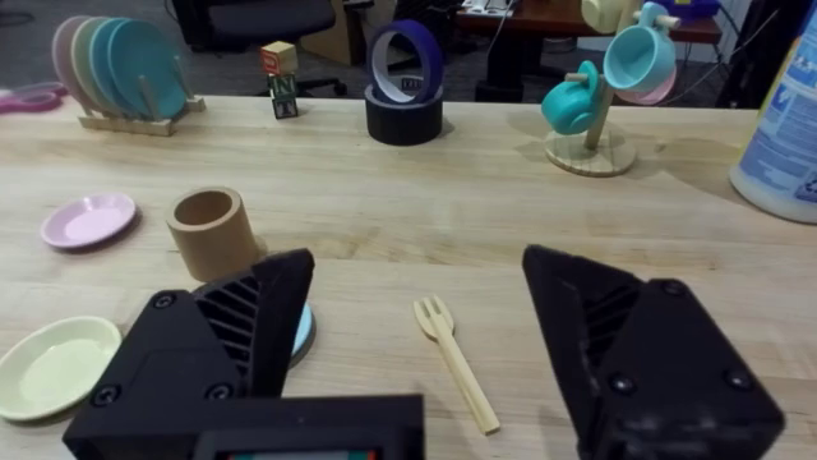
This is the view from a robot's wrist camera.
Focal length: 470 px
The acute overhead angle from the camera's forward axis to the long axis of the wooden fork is 19 deg.
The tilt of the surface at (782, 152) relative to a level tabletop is 90 deg.
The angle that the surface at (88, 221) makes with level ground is 0 deg.
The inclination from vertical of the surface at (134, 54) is 15 deg.
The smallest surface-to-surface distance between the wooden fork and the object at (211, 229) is 14 centimeters.
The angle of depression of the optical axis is 41 deg.
